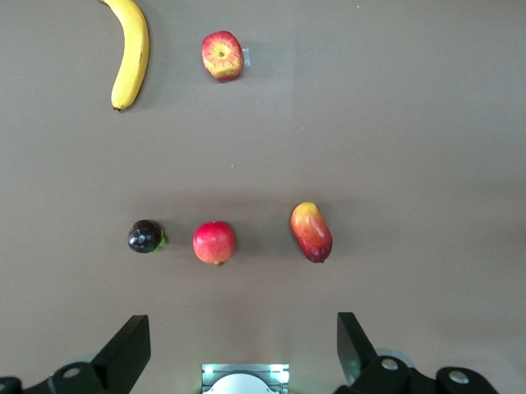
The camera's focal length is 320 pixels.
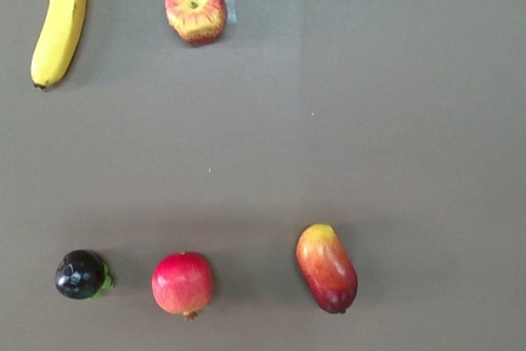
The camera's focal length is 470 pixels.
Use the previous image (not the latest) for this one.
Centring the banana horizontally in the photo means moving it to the right.
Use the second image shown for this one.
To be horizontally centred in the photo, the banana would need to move right.
